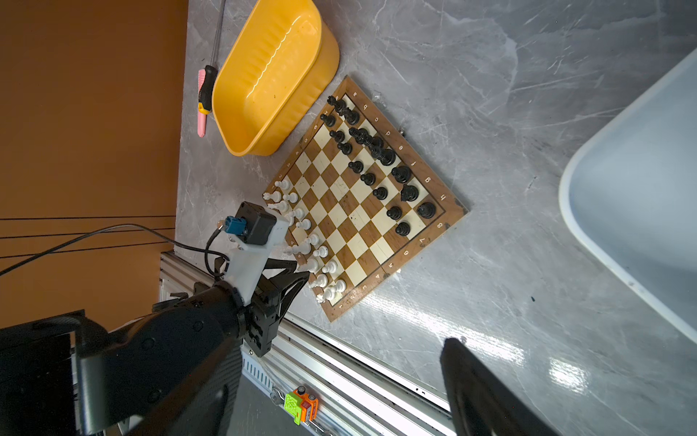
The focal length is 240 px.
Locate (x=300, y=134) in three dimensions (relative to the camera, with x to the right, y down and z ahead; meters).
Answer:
(-0.069, -0.123, 0.417)

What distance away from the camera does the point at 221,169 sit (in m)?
0.550

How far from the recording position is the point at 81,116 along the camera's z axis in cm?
54.9

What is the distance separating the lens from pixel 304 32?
407 millimetres

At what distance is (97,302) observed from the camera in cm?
62.6

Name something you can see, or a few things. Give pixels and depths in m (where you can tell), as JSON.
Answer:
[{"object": "white tray", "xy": [641, 189]}, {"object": "yellow tray", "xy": [264, 86], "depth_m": 0.464}]

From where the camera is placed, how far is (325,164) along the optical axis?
36.8cm

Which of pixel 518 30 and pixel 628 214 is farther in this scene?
pixel 518 30

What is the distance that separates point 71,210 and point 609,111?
92.7cm

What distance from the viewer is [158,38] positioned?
0.635 m

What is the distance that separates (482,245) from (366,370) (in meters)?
0.237

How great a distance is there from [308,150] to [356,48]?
0.155 metres

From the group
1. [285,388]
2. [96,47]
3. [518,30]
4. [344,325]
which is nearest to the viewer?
[518,30]

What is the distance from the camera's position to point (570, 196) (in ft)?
0.600

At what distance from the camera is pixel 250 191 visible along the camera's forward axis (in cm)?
49.3

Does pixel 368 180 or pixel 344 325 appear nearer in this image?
pixel 368 180

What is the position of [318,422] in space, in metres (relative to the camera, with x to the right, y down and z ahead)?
(-0.035, 0.318, 0.394)

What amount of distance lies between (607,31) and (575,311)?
0.776 ft
